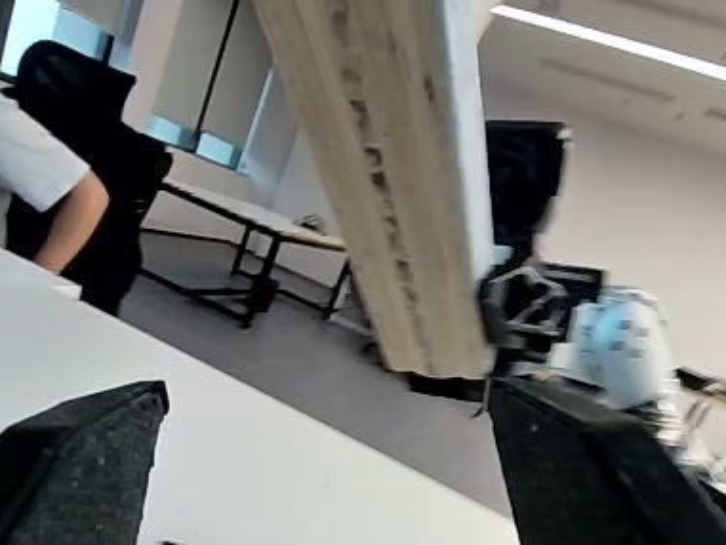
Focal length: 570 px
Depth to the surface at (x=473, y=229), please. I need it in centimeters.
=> about 18.9 centimeters
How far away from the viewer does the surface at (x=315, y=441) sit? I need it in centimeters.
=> about 63.9 centimeters
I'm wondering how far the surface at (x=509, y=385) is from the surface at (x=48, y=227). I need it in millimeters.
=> about 1209 millimeters
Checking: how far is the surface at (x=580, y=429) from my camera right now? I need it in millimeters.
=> about 70 millimeters
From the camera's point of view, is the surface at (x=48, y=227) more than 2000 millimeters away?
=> no
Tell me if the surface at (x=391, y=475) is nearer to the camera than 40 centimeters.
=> no
